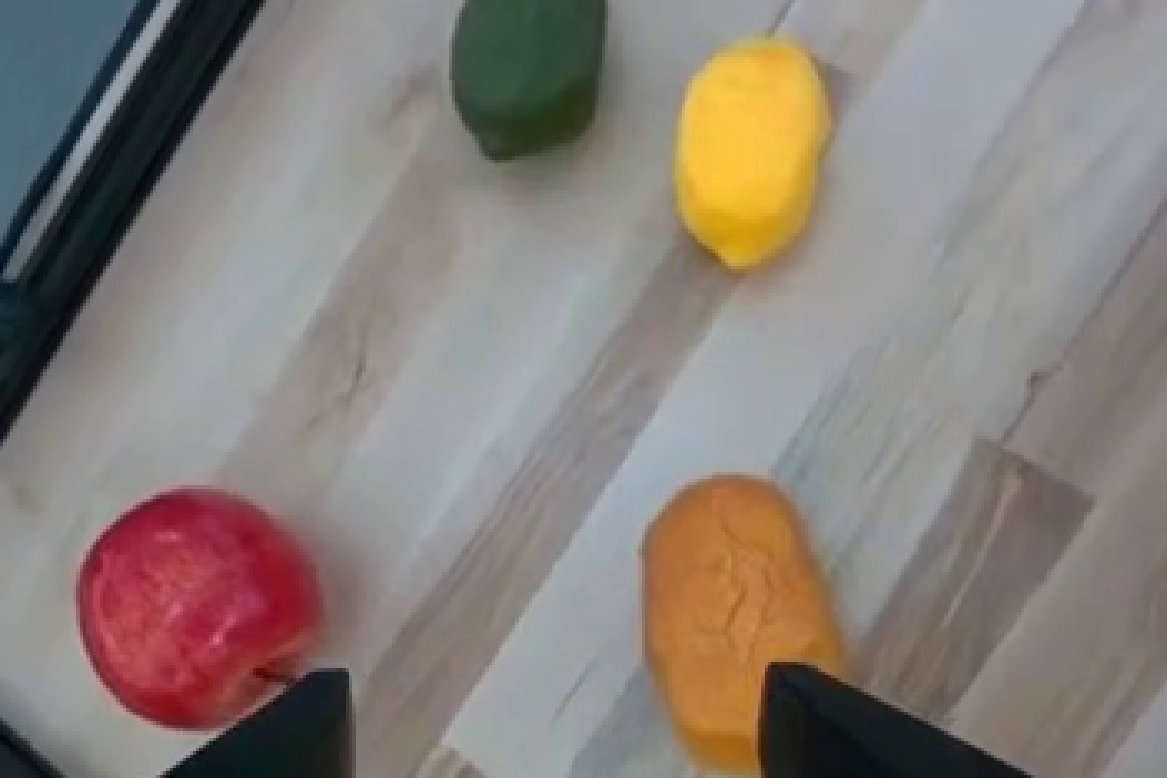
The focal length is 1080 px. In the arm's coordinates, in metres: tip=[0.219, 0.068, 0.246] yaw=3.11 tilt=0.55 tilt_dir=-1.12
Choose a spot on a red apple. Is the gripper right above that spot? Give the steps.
Red apple: at (197, 586)
Where the gripper would land: (697, 691)
Offset right in the picture ~ -0.155 m
Offset up in the picture ~ 0.033 m
Picture right, in the arm's axes = (cos(yaw), sin(yaw)) = (cos(3.11), sin(3.11)) = (-1.000, 0.032)
Picture up, in the arm's axes = (-sin(yaw), cos(yaw)) = (-0.032, -1.000)
Move = offset right * picture right + offset up * picture up = -0.155 * (-1.000, 0.032) + 0.033 * (-0.032, -1.000) = (0.154, -0.038) m
Goal = tip + move = (0.219, 0.068) + (0.154, -0.038) = (0.373, 0.030) m
Length of the move = sqrt(0.154**2 + (-0.038)**2) = 0.159 m
Lined up (within 0.02 m)? 0.159 >= 0.02, so no
